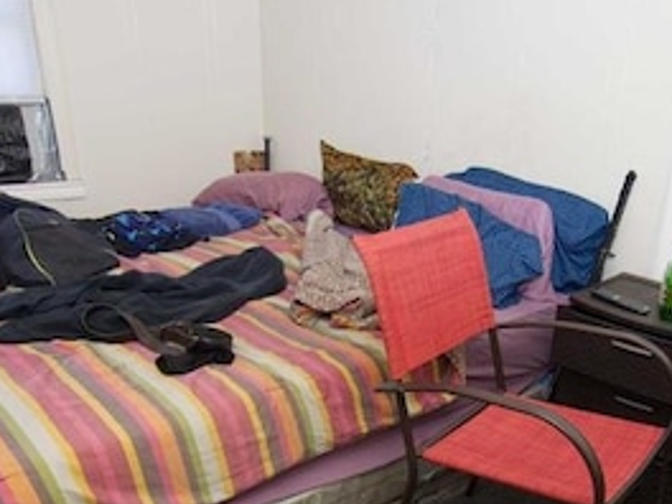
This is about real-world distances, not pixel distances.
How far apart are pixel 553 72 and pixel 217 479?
195 cm

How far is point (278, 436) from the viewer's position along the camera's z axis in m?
1.69

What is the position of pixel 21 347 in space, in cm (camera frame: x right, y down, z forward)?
(-85, 27, 193)

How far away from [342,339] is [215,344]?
1.24 feet

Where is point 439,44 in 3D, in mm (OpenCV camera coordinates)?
(449, -848, 3059)

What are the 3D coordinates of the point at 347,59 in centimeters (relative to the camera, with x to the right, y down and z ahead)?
(7, -89, 350)

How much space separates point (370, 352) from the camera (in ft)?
6.36

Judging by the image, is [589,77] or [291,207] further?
[291,207]

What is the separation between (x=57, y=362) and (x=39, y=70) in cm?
205

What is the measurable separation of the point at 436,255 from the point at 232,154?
2440 mm

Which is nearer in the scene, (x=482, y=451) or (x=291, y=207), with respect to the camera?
(x=482, y=451)

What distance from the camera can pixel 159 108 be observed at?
12.3ft

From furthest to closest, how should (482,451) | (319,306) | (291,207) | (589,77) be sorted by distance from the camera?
(291,207)
(589,77)
(319,306)
(482,451)

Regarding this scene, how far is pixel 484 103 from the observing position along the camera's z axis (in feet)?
9.56

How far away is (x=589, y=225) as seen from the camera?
2.48 metres

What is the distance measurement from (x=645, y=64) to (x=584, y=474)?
58.8 inches

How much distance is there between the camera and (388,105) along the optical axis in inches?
131

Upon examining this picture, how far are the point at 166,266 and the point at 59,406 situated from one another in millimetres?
1132

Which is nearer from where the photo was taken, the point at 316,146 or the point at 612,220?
the point at 612,220

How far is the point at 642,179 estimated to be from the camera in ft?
8.00

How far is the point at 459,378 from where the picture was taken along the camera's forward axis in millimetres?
1979

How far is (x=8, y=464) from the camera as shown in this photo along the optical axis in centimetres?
136

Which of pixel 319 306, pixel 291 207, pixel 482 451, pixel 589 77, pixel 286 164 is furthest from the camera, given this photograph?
pixel 286 164
